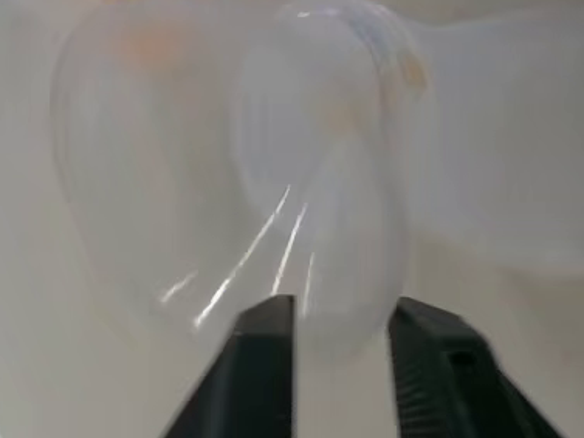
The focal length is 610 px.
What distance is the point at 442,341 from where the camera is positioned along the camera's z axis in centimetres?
7.5

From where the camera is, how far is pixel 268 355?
73 mm

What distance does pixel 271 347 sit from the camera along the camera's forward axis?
0.07m

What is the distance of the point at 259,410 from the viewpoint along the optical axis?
0.212 feet
